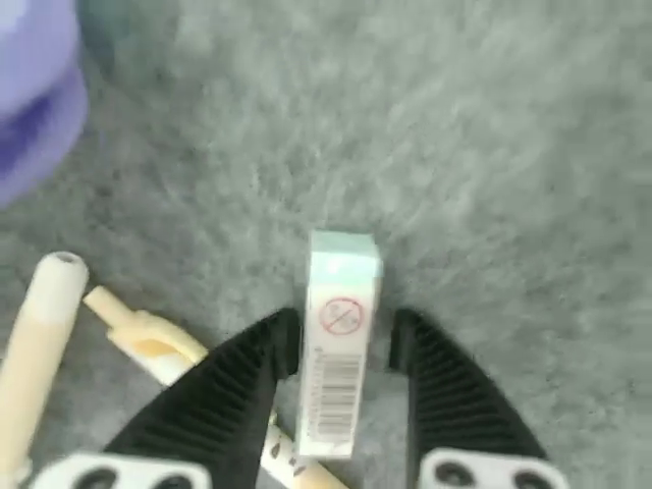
The white eraser near (338, 398) — depth?
A: 78 millimetres
B: 186 millimetres
C: 51 millimetres
D: 121 millimetres

D

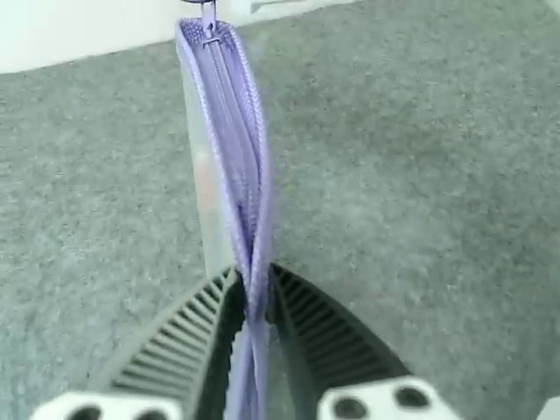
The point at (451, 222) — depth?
A: 1027 millimetres
B: 609 millimetres
C: 362 millimetres

C

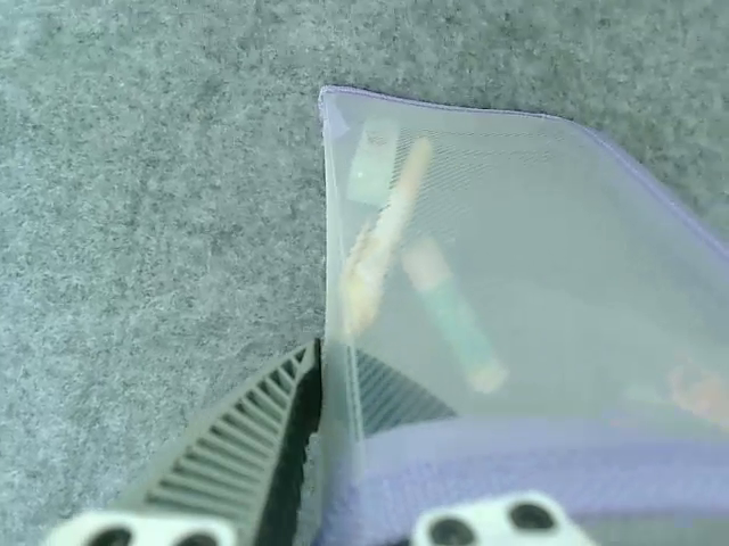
The pouch near (513, 286) — depth?
A: 40 millimetres
B: 67 millimetres
C: 189 millimetres
D: 113 millimetres

C

